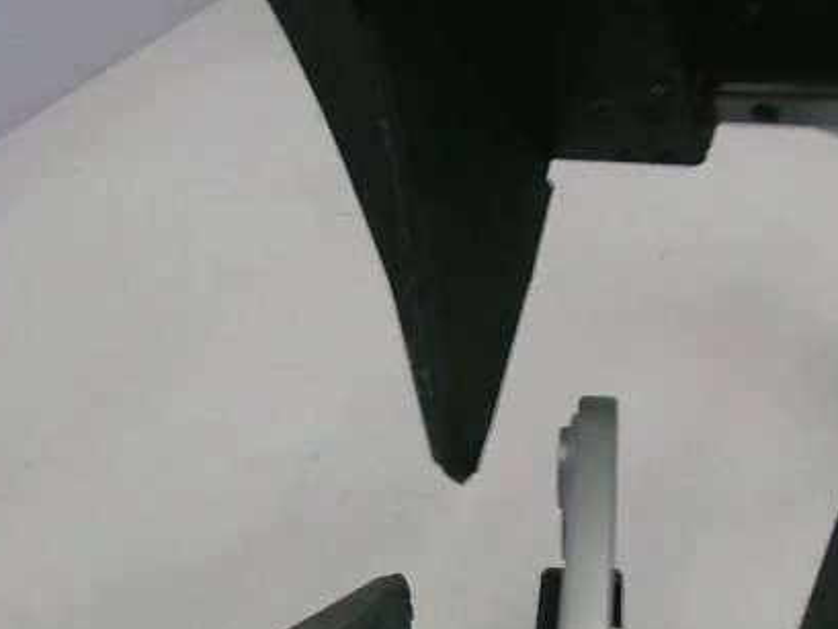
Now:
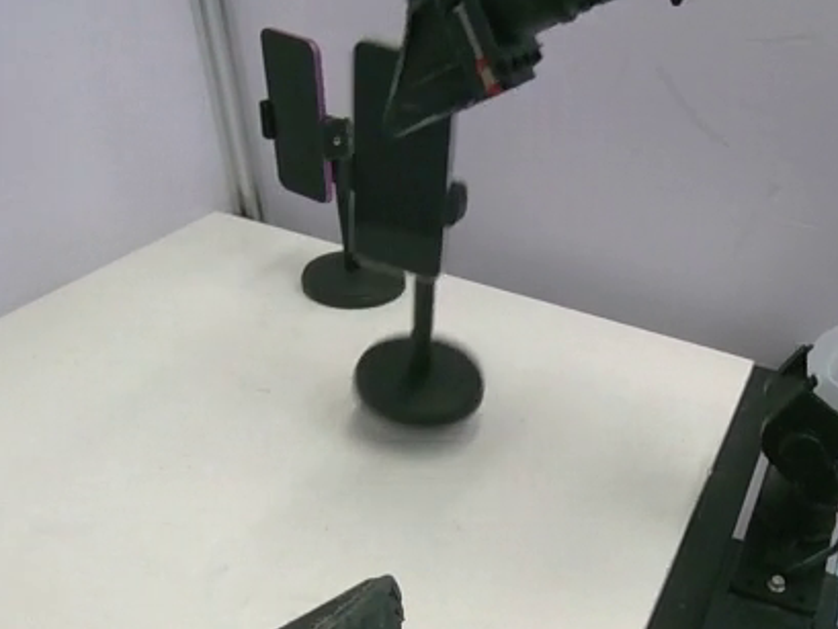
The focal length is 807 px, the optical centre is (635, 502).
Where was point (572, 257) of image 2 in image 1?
hidden
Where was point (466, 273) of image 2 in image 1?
hidden
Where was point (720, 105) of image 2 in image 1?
out of view
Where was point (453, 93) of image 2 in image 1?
out of view
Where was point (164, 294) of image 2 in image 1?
[222, 86]
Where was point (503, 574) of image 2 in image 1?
[650, 465]
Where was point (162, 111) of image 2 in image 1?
out of view
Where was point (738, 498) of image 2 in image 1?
out of view
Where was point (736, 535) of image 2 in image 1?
out of view
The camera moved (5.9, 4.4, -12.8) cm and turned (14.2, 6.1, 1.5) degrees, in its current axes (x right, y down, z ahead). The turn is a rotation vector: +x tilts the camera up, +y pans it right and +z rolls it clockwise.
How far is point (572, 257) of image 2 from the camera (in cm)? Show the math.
Same point in image 1: hidden, so can't triangulate
Estimated depth ≈ 92.8 cm
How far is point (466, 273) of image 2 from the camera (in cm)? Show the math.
Same point in image 1: hidden, so can't triangulate
Estimated depth ≈ 98.0 cm
